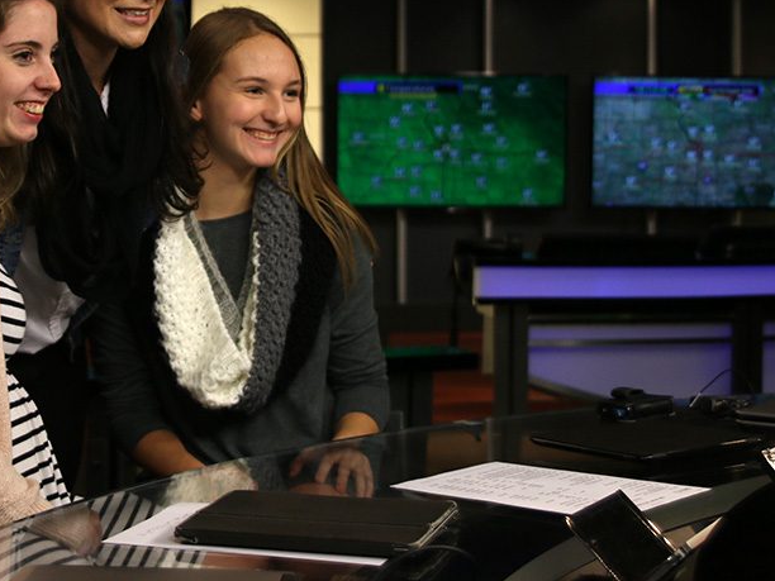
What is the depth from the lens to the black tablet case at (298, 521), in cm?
110.9
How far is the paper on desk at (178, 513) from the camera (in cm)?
113.8
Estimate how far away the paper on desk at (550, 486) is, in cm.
134.3
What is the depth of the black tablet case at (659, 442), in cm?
159.1
